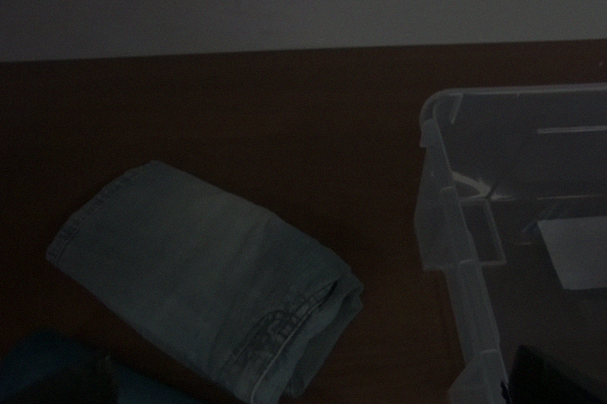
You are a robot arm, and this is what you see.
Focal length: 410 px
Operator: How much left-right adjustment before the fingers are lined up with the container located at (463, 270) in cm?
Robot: 8.4 right
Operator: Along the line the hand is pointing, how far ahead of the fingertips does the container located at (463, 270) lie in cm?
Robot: 12.6
